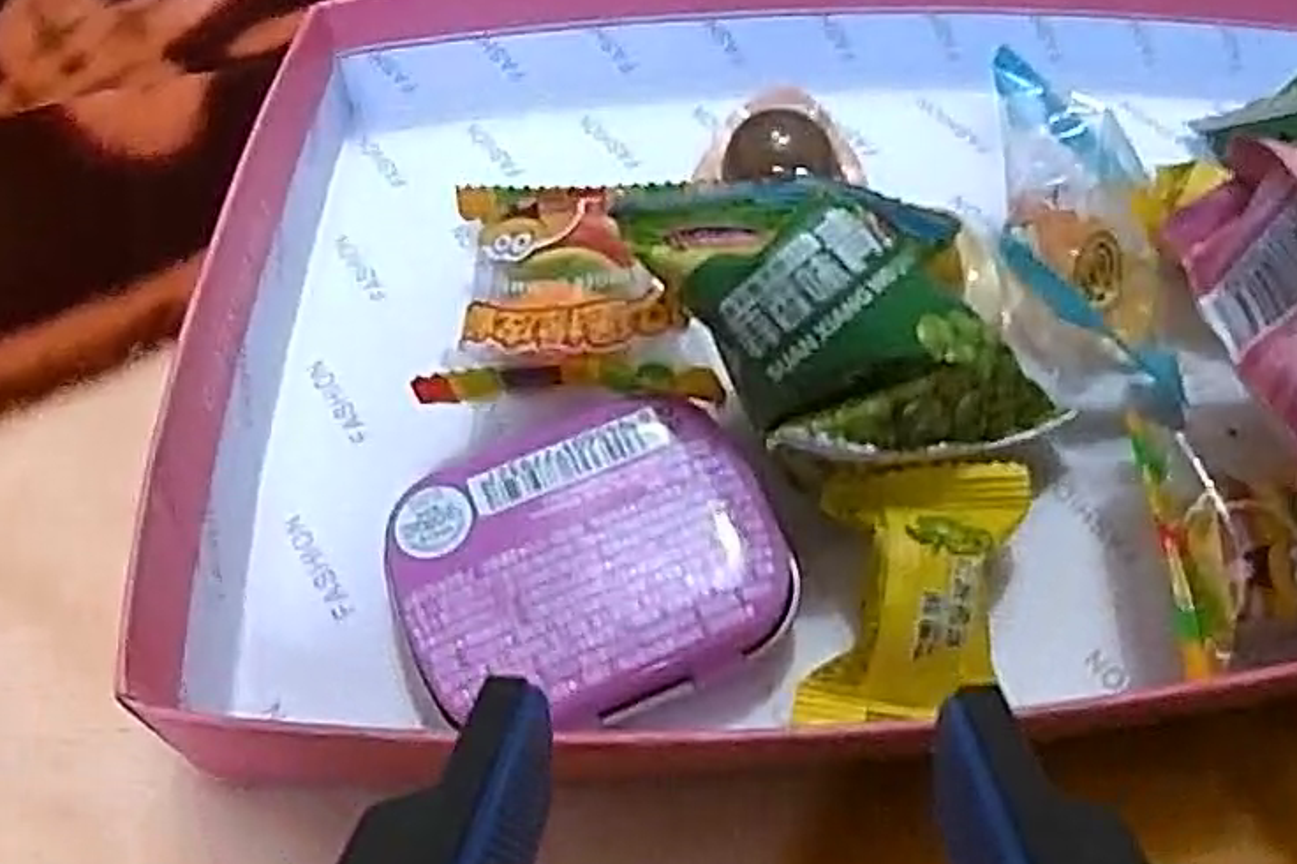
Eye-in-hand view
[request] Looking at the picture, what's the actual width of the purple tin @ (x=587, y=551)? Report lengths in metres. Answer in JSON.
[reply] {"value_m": 0.059}
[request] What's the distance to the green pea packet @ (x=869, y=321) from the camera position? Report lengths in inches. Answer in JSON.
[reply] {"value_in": 6.2}
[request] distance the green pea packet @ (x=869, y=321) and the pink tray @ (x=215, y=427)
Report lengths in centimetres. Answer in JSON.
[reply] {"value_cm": 11.1}
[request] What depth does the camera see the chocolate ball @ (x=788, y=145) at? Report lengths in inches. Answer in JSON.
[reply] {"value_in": 8.6}
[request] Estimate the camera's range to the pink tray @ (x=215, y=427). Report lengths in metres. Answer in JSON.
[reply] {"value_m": 0.171}
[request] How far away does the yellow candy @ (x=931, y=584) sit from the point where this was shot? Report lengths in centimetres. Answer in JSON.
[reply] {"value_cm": 15.2}
